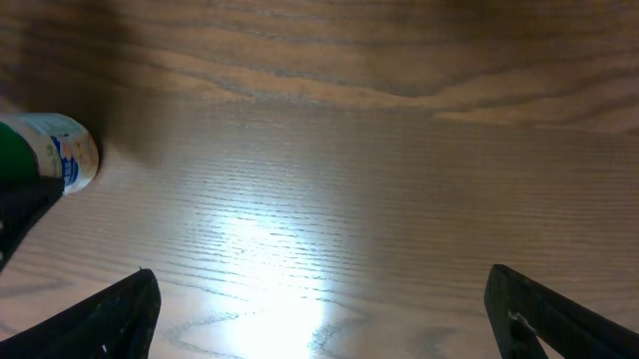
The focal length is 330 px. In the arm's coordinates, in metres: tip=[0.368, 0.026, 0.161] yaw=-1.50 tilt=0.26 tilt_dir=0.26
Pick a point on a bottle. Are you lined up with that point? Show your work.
Bottle: at (47, 144)
Going straight down, the gripper lands at: (328, 185)
Error right in the picture: about -0.188 m
Error up in the picture: about 0.035 m
Picture right, in the arm's axes = (cos(yaw), sin(yaw)) = (cos(-1.50), sin(-1.50)) = (0.071, -0.997)
Picture up, in the arm's axes = (-sin(yaw), cos(yaw)) = (0.997, 0.071)
Move = error right * picture right + error up * picture up = -0.188 * (0.071, -0.997) + 0.035 * (0.997, 0.071) = (0.022, 0.190) m
Target = tip + move = (0.368, 0.026) + (0.022, 0.190) = (0.390, 0.216) m
Length of the move = sqrt(0.022^2 + 0.190^2) = 0.191 m
Lined up (within 0.02 m)? 0.191 >= 0.02, so no
